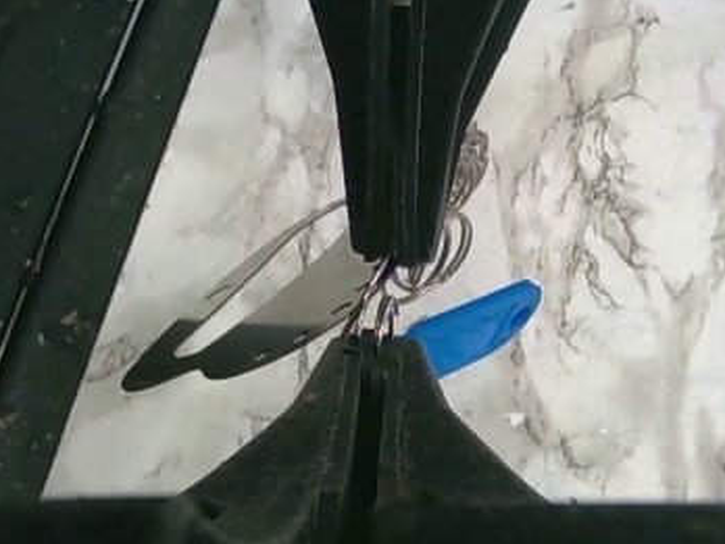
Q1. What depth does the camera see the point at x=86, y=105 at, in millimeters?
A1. Depth: 342 mm.

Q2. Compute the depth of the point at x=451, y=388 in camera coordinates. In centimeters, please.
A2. Its depth is about 35.0 cm.

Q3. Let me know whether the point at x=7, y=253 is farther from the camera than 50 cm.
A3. nope

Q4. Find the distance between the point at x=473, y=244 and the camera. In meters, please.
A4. Approximately 0.371 m.

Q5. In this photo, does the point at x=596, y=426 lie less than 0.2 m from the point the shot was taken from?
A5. nope

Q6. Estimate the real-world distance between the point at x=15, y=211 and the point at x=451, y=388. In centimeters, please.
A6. Around 18.9 cm.

